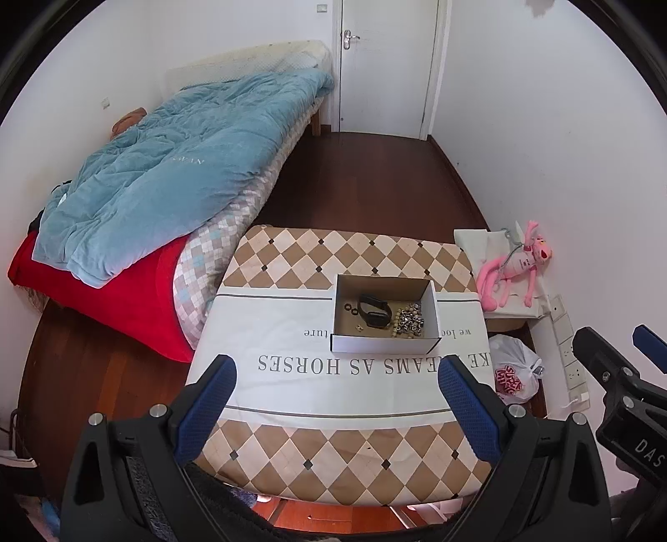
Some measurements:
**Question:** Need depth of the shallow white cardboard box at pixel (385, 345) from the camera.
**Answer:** 40.4 centimeters

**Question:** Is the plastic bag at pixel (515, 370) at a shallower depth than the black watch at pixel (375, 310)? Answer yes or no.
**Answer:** no

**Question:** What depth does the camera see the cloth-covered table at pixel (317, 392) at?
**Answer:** 39.7 centimeters

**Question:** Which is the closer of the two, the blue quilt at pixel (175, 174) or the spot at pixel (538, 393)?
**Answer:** the blue quilt at pixel (175, 174)

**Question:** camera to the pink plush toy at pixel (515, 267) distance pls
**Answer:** 82.3 centimeters

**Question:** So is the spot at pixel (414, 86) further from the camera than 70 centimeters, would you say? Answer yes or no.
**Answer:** yes

